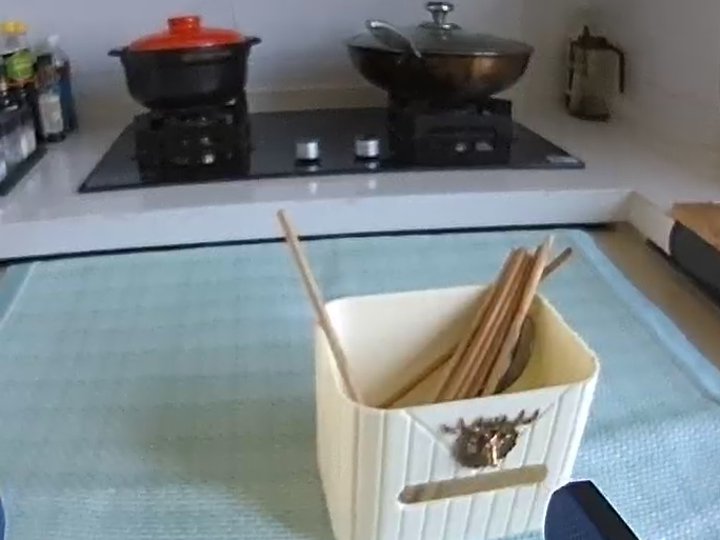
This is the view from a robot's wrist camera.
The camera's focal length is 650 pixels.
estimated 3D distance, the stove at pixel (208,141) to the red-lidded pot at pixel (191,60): 13 centimetres
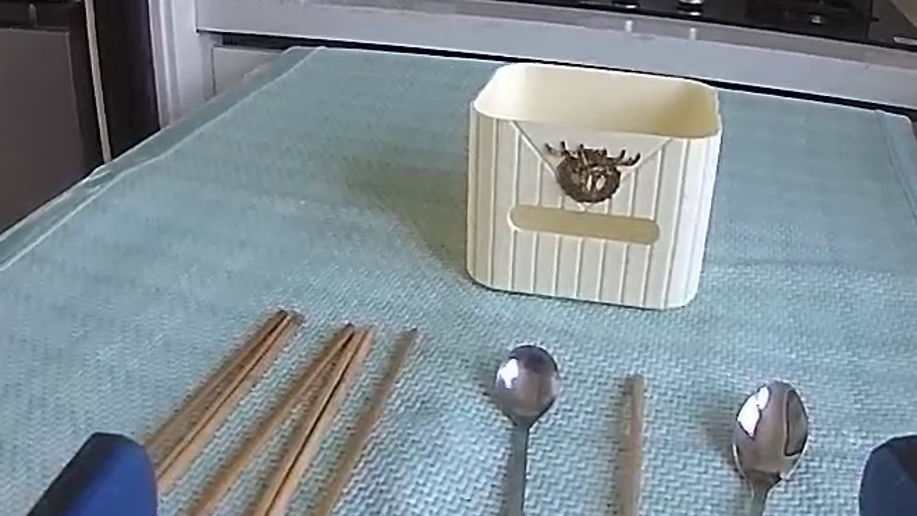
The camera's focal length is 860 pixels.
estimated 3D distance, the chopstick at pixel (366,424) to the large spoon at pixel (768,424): 22 centimetres
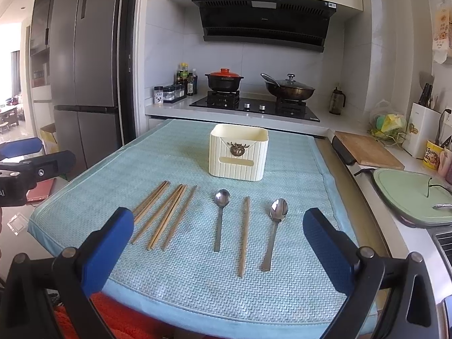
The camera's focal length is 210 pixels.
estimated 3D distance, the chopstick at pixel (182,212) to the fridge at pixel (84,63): 127 centimetres
